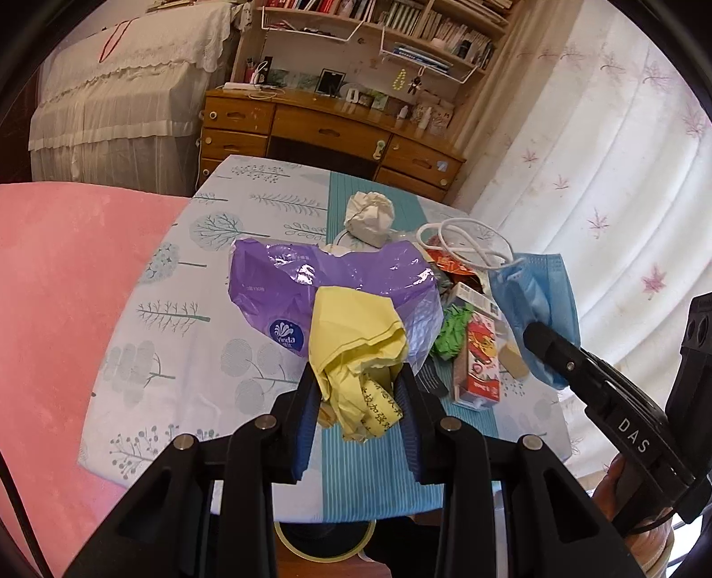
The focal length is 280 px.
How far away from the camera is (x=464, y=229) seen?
0.653m

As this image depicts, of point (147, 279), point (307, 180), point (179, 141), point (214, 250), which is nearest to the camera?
point (147, 279)

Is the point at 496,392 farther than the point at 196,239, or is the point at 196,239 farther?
the point at 196,239

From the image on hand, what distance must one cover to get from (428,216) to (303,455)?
62.5cm

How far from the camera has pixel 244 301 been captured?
15.2 centimetres

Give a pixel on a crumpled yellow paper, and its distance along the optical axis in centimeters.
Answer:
(355, 330), 9.1 centimeters

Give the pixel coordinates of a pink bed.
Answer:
(50, 312)

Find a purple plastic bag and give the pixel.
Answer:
[283,286]

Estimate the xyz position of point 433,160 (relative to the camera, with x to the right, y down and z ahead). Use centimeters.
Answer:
(33.3, -56.0, 107.1)

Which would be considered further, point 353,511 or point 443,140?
point 443,140

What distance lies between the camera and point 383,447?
0.791 ft

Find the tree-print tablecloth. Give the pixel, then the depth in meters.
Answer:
(176, 312), 0.263 meters

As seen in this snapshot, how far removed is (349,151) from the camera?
1062mm

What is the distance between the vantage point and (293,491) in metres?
0.187

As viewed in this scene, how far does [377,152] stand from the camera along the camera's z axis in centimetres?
106.2

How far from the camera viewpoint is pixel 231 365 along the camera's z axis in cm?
25.0

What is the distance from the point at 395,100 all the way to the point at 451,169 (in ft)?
1.994

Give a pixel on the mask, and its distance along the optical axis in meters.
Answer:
(539, 295), 0.139 meters

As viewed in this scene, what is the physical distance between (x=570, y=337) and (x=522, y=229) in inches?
27.32

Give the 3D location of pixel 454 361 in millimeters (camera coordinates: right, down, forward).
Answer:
(129, 94, 336)

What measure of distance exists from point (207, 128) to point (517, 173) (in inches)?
48.81

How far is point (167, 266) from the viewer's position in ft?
0.981
